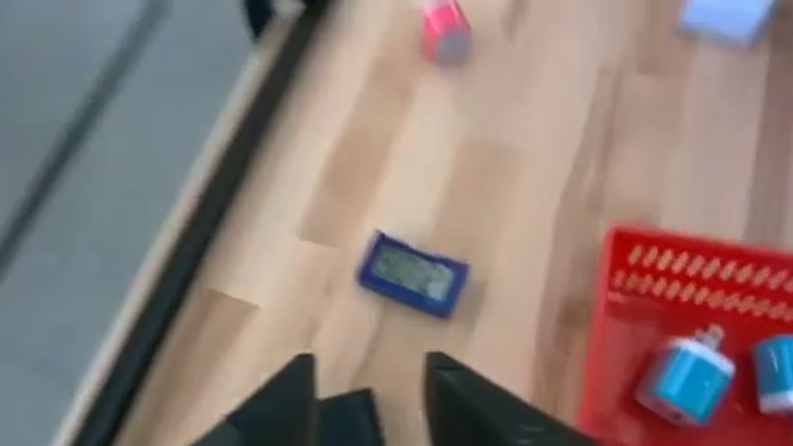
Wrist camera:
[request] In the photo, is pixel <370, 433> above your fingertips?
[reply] No.
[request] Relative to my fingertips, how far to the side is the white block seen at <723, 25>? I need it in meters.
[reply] Maybe 0.261 m to the right.
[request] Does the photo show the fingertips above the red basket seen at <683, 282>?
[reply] No.
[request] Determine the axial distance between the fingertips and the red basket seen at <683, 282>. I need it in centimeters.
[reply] Roughly 15.2 cm.
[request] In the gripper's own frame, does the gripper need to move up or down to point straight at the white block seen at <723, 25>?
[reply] Shift up.
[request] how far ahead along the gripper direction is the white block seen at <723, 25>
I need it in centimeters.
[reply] About 28.5 cm.
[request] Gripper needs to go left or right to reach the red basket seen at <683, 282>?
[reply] right
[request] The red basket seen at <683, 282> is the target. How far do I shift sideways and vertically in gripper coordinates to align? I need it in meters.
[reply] Shift 0.178 m to the right and 0.033 m down.
